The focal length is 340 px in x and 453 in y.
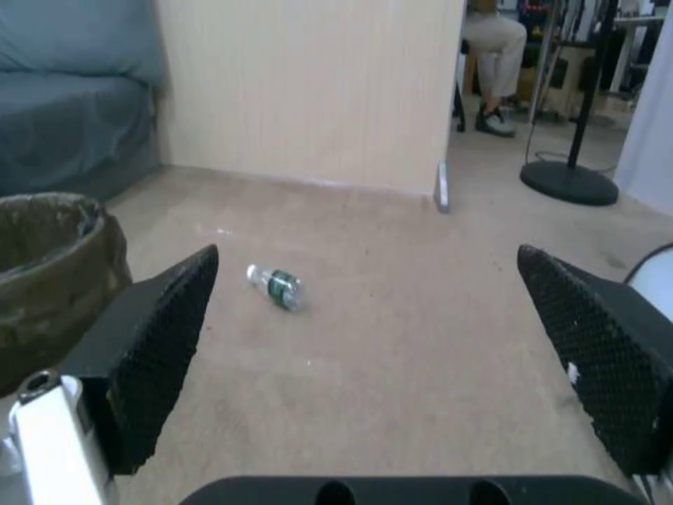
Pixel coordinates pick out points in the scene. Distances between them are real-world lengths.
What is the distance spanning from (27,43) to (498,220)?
70.96 inches

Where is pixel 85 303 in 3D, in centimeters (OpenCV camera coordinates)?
(-34.4, 5.2, 46.4)

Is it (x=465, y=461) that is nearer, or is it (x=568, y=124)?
(x=465, y=461)

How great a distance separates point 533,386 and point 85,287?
2.546 ft

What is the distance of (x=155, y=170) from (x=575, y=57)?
3.597 meters

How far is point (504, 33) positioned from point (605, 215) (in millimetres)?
1222

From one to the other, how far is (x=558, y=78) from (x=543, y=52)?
0.383 meters

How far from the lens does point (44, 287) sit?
413 millimetres

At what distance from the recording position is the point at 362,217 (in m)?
1.220

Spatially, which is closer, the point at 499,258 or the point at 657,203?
the point at 499,258

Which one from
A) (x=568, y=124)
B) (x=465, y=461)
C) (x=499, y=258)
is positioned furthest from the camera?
(x=568, y=124)

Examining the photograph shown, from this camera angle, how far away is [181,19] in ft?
4.342

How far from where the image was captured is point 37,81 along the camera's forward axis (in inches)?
45.41

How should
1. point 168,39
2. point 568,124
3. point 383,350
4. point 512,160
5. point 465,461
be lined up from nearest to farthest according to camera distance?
1. point 465,461
2. point 383,350
3. point 168,39
4. point 512,160
5. point 568,124

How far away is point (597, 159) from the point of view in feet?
6.897

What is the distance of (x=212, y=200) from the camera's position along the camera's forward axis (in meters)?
1.292

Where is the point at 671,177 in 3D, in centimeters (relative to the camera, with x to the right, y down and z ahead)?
(135.5, -22.7, 135.9)

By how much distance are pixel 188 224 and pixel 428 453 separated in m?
0.923

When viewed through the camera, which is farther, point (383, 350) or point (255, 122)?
point (255, 122)

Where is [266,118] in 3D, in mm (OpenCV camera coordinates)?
(-293, -419, 1422)

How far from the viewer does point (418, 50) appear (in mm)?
1227

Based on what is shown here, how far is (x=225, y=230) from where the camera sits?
1.107 m

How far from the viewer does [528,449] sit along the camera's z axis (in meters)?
0.560
